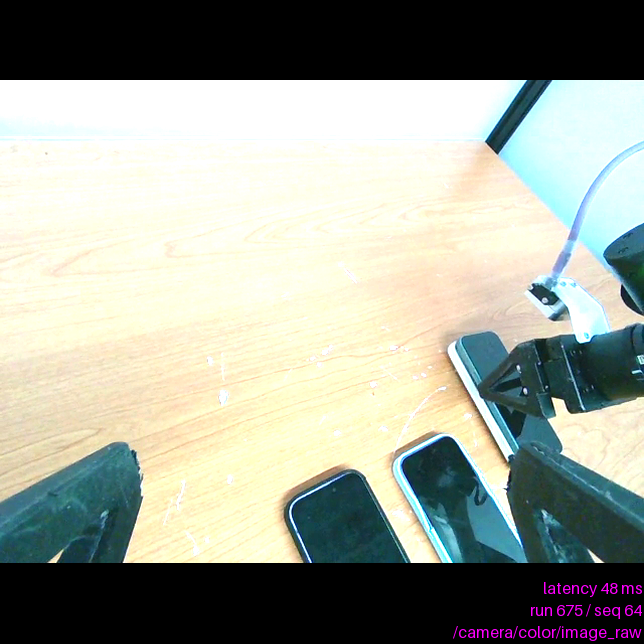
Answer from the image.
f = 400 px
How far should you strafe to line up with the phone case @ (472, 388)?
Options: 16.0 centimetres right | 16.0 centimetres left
16.0 centimetres right
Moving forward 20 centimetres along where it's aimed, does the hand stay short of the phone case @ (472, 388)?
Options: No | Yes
Yes
